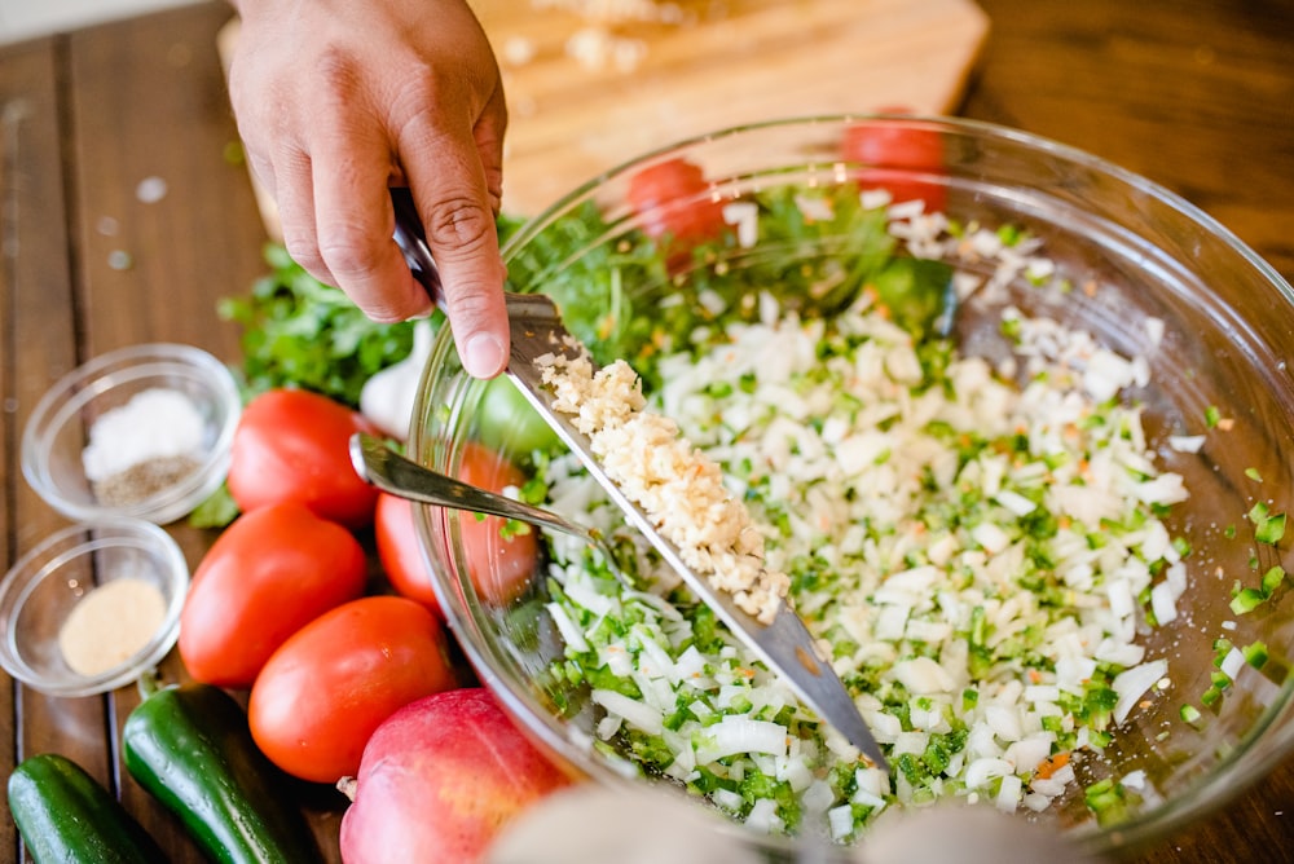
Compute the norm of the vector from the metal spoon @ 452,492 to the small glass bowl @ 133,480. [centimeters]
21.3 cm
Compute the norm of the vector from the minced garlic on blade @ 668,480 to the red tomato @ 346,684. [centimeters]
13.4 cm
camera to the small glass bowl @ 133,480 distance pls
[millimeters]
559 mm
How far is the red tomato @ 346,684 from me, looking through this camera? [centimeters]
44.9 cm
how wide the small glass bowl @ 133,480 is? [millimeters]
79 mm
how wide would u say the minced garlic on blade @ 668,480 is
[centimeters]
2.6 cm
